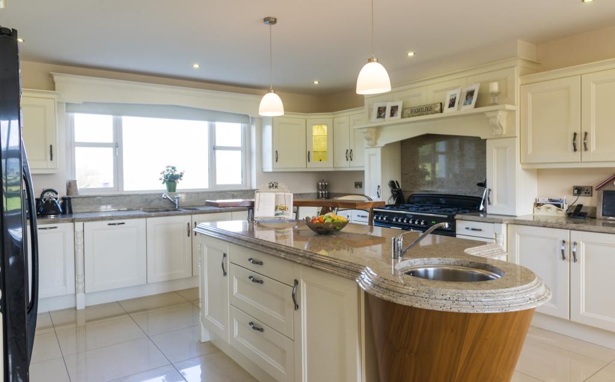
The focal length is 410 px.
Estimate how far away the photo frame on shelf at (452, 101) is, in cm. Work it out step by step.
Endpoints: (459, 87), (444, 112)
True size ≈ 29.2 cm
Size in pixels = √((459 - 444)² + (112 - 87)²) = 29 px
Depth = focal length × true size / size in pixels = 410 × 29.2 / 29 = 412.8 cm
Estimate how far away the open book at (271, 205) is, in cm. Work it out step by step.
Endpoints: (254, 205), (292, 205)
True size ≈ 29.7 cm
Size in pixels = 292 - 254 = 38 px
Depth = focal length × true size / size in pixels = 410 × 29.7 / 38 = 320.4 cm
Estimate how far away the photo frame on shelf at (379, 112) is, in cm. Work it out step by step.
Endpoints: (379, 102), (379, 120)
True size ≈ 21.3 cm
Size in pixels = 120 - 102 = 18 px
Depth = focal length × true size / size in pixels = 410 × 21.3 / 18 = 485.2 cm
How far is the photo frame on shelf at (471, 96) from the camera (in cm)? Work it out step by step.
Endpoints: (473, 84), (467, 109)
True size ≈ 24.9 cm
Size in pixels = √((473 - 467)² + (109 - 84)²) = 26 px
Depth = focal length × true size / size in pixels = 410 × 24.9 / 26 = 392.7 cm
